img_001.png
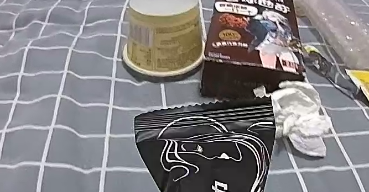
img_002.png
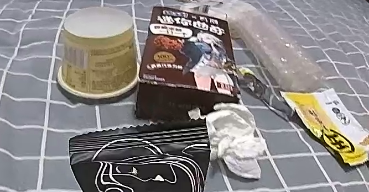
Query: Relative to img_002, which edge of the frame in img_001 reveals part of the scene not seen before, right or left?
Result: Left.
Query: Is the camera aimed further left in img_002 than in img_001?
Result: No.
